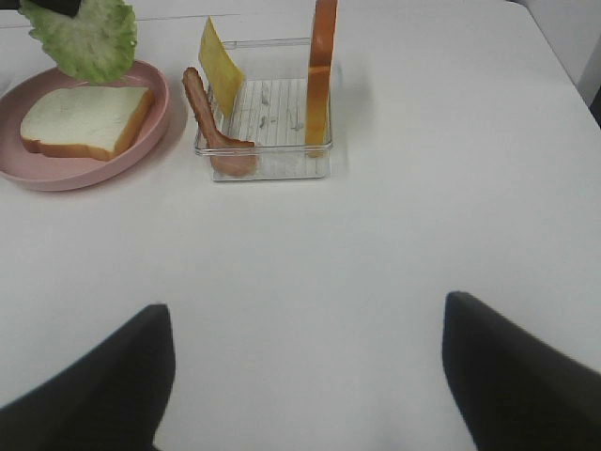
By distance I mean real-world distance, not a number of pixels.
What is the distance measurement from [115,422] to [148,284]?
339mm

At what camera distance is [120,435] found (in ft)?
0.290

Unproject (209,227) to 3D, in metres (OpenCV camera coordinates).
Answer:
(-0.086, 0.018, 0.445)

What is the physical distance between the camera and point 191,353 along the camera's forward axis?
366 millimetres

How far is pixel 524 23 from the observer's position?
2.066ft

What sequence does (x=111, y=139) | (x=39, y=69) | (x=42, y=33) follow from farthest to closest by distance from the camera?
(x=39, y=69) → (x=111, y=139) → (x=42, y=33)

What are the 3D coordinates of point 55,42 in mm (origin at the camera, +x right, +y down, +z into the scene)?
(-233, -158, 451)

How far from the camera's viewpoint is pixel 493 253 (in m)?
0.406

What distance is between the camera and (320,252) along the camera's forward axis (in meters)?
0.418

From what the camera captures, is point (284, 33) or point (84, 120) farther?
point (284, 33)

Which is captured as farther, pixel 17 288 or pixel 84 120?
pixel 84 120

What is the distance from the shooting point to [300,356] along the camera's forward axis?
358 millimetres

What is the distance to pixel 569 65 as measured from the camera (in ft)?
1.810

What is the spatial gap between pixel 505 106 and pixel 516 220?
0.535ft

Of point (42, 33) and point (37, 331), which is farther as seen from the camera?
point (42, 33)

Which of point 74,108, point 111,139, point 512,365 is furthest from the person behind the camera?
point 74,108

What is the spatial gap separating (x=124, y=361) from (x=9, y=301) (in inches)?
15.26

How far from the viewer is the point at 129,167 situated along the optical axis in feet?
1.656

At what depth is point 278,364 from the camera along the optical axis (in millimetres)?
355

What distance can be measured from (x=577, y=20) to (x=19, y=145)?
2.098ft

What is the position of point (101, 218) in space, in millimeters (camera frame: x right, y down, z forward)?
(-194, 10, 462)

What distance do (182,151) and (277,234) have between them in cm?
16.1

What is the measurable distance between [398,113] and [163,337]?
466 millimetres
